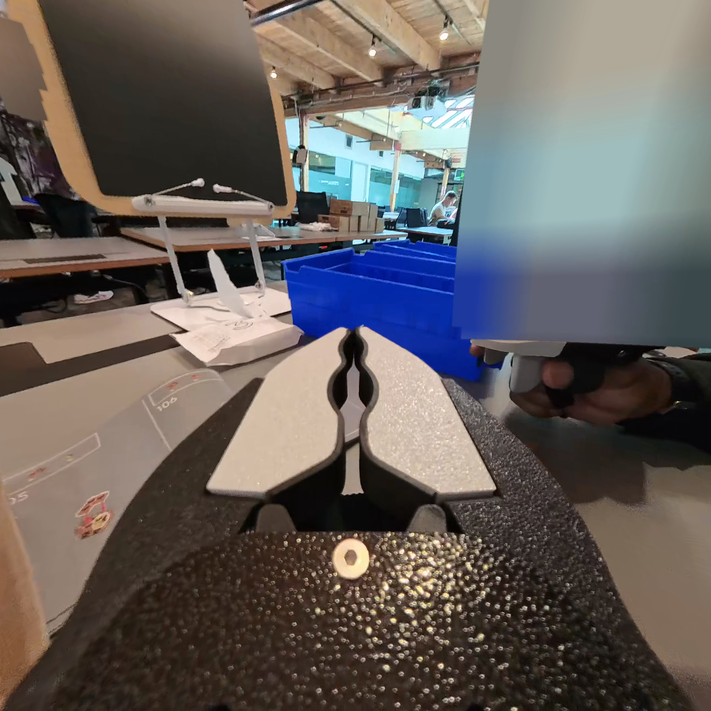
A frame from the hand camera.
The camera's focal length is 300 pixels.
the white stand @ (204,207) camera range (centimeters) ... 46.3
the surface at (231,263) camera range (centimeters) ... 180.1
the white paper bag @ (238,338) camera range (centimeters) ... 34.8
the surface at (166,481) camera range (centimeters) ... 6.4
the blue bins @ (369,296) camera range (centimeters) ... 36.0
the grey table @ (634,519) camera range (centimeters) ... 20.5
